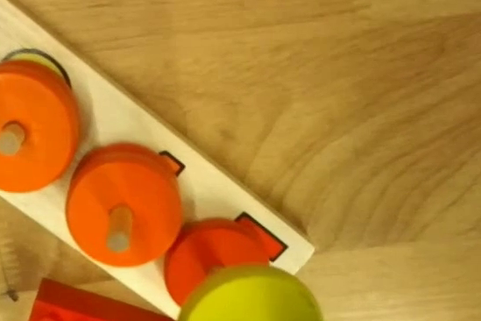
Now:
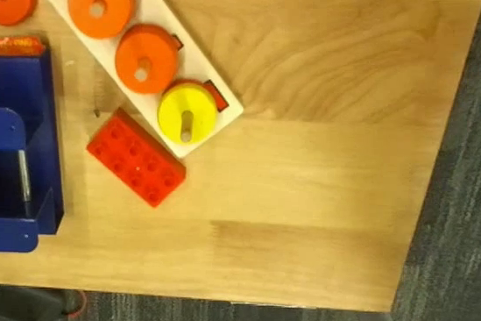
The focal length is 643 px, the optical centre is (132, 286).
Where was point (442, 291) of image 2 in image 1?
out of view
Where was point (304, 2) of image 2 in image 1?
[336, 47]
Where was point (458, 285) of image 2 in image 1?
out of view
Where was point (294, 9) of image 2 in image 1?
[321, 63]
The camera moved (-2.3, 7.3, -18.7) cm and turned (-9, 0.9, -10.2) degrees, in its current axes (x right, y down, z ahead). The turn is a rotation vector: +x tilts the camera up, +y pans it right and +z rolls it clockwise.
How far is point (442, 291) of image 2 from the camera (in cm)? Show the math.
In image 1: out of view, so can't triangulate
Estimated depth ~ 150.9 cm
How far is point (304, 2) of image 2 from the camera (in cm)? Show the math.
In image 1: (336, 47)
Lens distortion: small
With the camera's turn undone = (336, 47) rotated by (9, -0.9, 10.2) degrees = (390, -31)
Parallax in x = 390 - 304 = 86 px
Pixels from centre = 390 - 132 = 258 px
Depth = (focal length * move right - pixels from centre * move ahead) / parallax = (643 * (-2.3) - 258 * (-18.7)) / 86 = (-1478.9 - (-4824.6)) / 86 = 3345.7 / 86 = 38.9 cm
